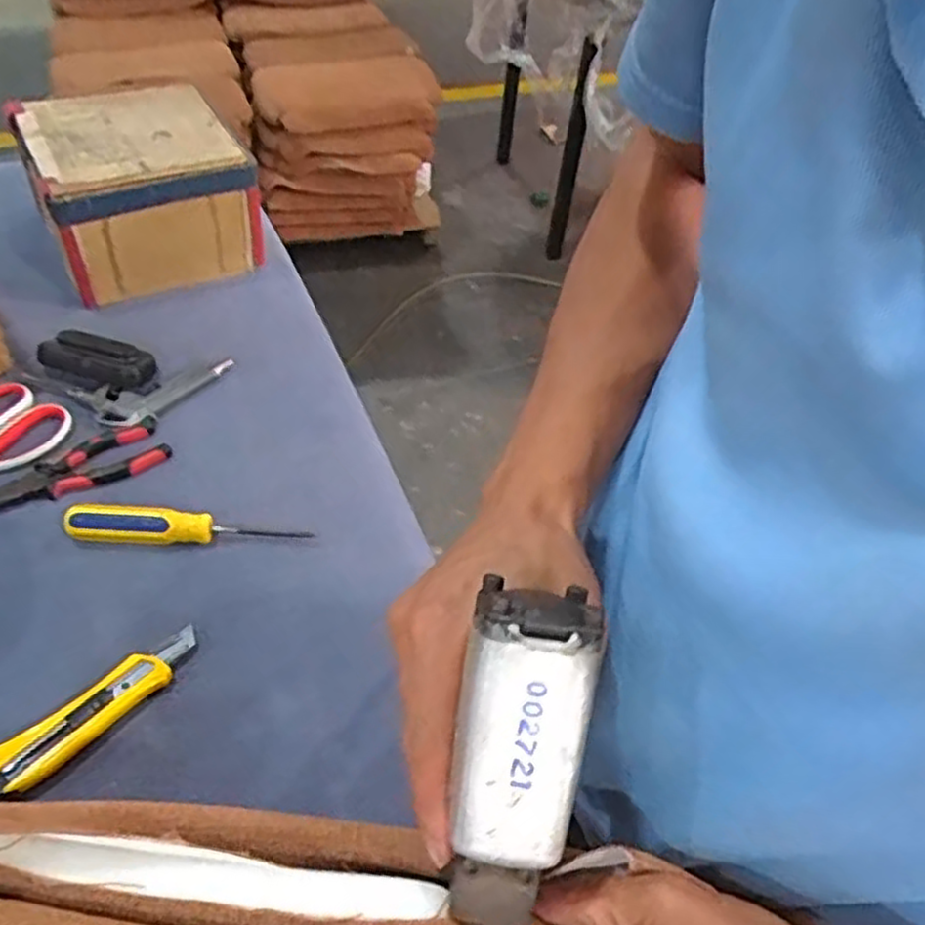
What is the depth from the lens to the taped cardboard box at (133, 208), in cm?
85.9
